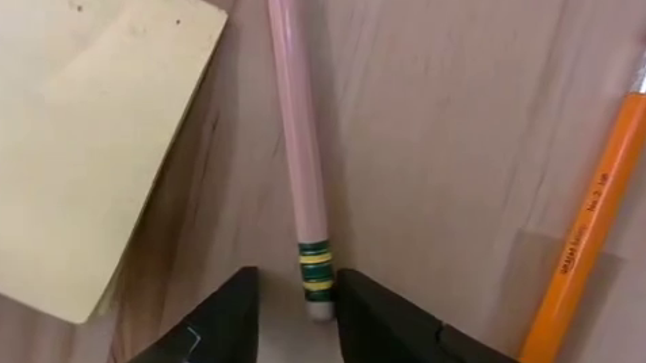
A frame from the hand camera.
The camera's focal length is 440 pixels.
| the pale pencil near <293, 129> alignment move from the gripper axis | 3 mm left, 39 mm up |
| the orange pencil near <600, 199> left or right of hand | Right |
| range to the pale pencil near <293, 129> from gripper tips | 40 mm |
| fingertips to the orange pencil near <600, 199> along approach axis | 6 mm |
